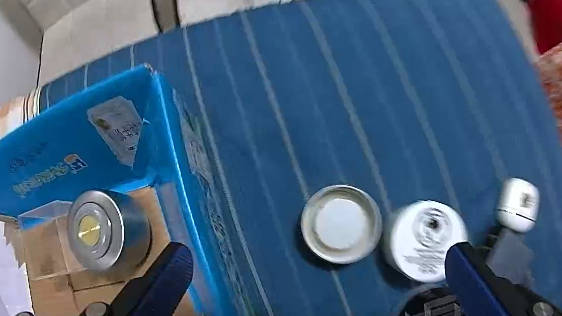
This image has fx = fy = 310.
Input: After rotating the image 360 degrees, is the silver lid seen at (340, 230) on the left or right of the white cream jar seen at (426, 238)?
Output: left
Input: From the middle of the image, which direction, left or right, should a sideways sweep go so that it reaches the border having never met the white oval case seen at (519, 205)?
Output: left
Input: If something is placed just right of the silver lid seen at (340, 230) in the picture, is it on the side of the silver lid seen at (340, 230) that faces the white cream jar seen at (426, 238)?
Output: yes
